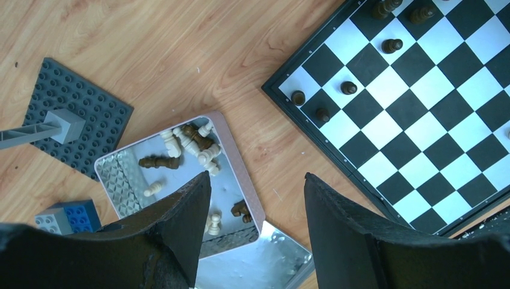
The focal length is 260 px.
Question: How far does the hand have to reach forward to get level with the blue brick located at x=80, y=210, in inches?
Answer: 3.4 in.

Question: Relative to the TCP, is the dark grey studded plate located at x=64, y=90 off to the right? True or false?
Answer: false

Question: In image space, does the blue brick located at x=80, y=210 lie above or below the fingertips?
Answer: The blue brick located at x=80, y=210 appears below the fingertips in the photo.

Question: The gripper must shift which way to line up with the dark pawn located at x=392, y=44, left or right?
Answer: Right!

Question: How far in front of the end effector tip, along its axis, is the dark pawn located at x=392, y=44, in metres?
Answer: About 0.171 m.

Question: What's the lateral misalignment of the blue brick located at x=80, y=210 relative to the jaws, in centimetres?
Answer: Something like 26.4 cm left.

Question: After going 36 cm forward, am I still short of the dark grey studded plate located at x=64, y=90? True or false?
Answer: false

